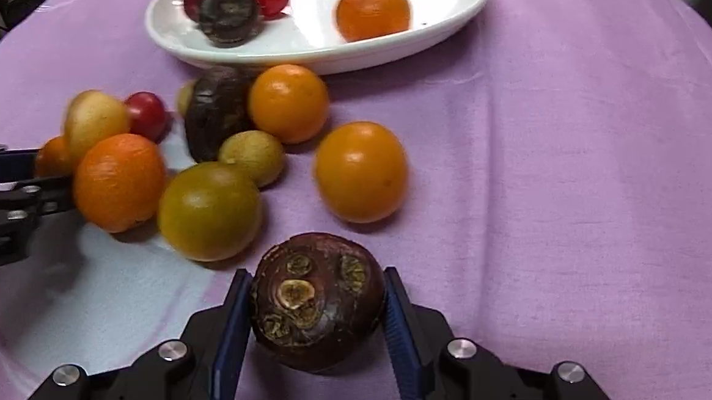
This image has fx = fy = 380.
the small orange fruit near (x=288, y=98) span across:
4 cm
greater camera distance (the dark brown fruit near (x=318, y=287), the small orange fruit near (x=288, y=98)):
the small orange fruit
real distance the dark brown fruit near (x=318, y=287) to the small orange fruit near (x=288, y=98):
9 cm
